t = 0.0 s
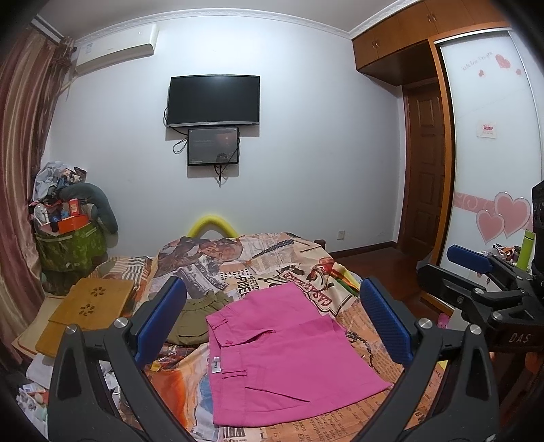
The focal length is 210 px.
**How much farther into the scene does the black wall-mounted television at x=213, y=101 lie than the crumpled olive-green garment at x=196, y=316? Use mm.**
824

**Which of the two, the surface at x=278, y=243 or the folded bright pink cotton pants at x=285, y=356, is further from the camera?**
surface at x=278, y=243

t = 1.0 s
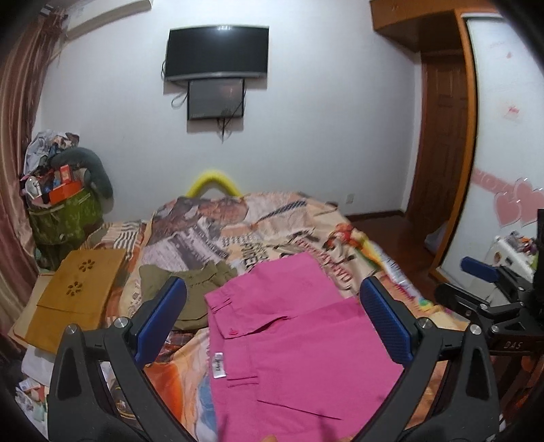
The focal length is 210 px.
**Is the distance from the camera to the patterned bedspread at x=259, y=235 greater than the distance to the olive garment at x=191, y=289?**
yep

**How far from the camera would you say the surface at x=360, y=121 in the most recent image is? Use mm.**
1650

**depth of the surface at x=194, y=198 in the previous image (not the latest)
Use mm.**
1595

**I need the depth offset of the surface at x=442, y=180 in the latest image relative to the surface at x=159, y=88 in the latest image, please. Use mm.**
475

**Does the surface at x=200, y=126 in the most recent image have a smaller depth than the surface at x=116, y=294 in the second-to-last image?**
nope

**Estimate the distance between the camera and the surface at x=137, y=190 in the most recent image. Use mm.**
1380

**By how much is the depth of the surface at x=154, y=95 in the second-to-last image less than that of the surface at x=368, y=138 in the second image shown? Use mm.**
466

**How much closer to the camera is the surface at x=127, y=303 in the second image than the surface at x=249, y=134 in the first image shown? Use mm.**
1170

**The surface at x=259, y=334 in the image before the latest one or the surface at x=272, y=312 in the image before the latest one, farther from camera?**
surface at x=272, y=312 in the image before the latest one

